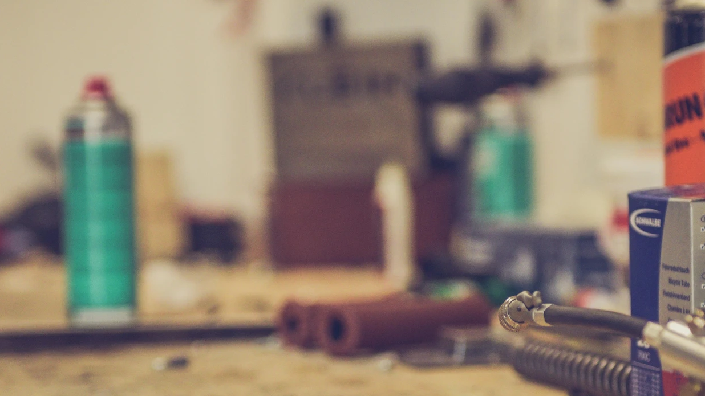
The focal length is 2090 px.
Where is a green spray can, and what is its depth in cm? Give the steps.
Pixel: (99, 211)
Opposite edges: (96, 77), (101, 323)
Size in the image = sqrt((101 - 96)^2 + (323 - 77)^2) = 246 px
Physical size ≈ 20.1 cm
Depth = focal length * physical size / size in the image = 2090 * 20.1 / 246 = 170.8 cm
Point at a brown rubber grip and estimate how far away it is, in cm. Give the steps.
Pixel: (394, 322)
Opposite edges: (317, 333), (491, 309)
Size in the image = sqrt((491 - 317)^2 + (333 - 309)^2) = 176 px
Physical size ≈ 13.2 cm
Depth = focal length * physical size / size in the image = 2090 * 13.2 / 176 = 156.8 cm
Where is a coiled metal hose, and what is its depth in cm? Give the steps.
Pixel: (572, 370)
Opposite edges: (505, 352), (628, 385)
Size in the image = sqrt((628 - 505)^2 + (385 - 352)^2) = 127 px
Physical size ≈ 8.3 cm
Depth = focal length * physical size / size in the image = 2090 * 8.3 / 127 = 136.6 cm
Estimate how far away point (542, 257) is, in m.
1.811
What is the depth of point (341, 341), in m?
1.558
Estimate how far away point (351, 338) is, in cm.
154.3
